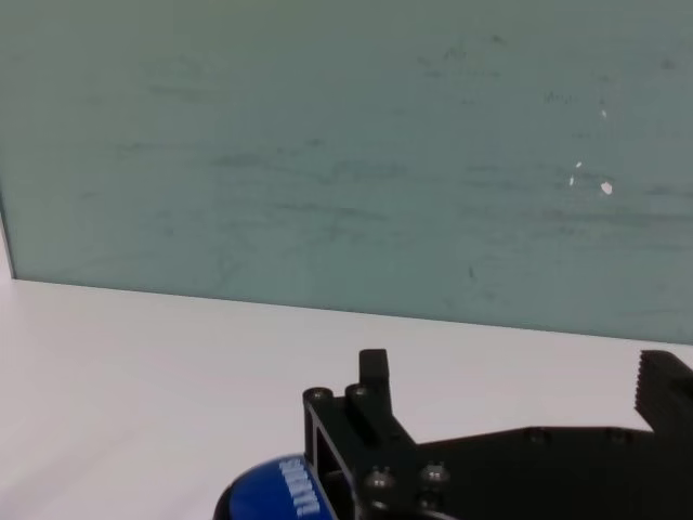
Tell me the distance between the camera and point [488, 160].
A: 21.7 in
B: 65.8 in
C: 31.4 in
D: 45.5 in
-> A
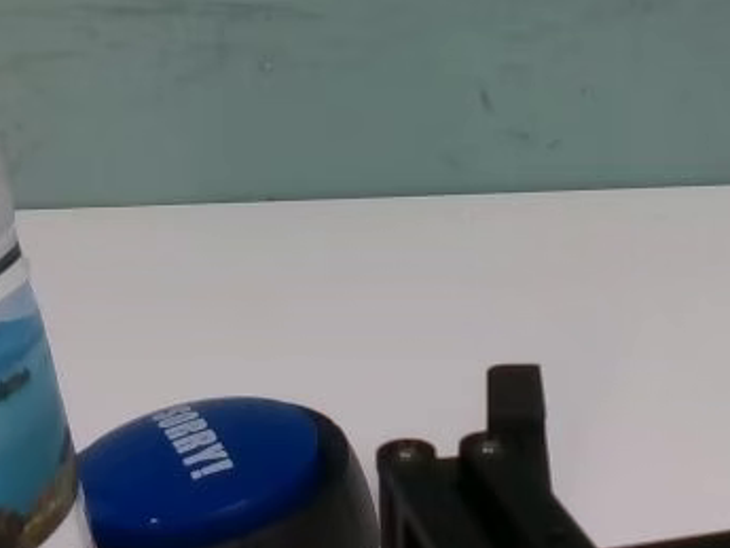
Tell me the distance between the camera and point [428, 233].
A: 14.8 in
B: 23.5 in
C: 37.5 in
-> B
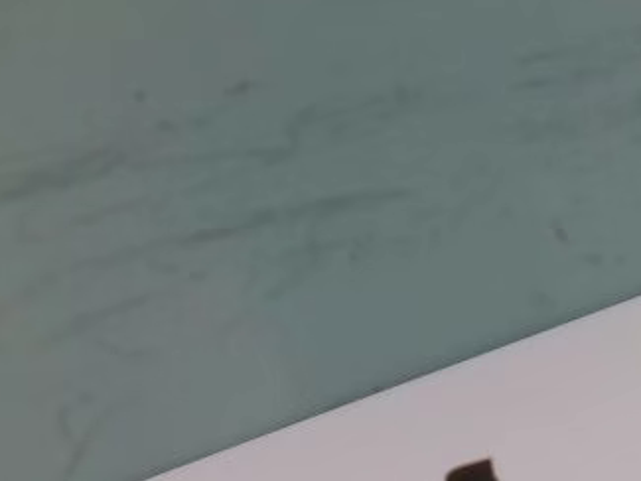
Tell me the distance between the camera and point [178, 395].
A: 22.5 in
B: 45.9 in
-> A
